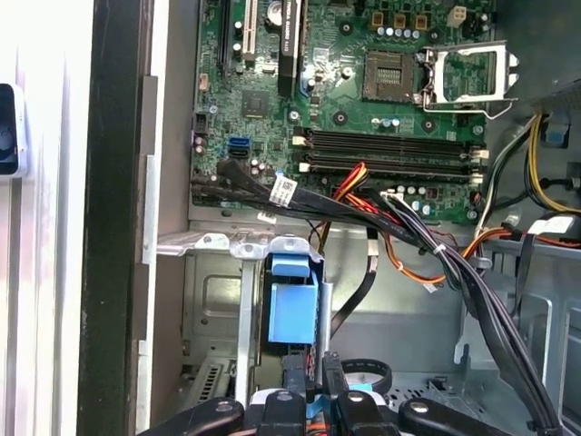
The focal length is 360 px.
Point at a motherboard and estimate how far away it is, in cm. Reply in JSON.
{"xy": [311, 88], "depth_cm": 29.3}
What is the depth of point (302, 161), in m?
0.283
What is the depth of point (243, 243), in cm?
16.0
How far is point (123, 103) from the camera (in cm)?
13.9
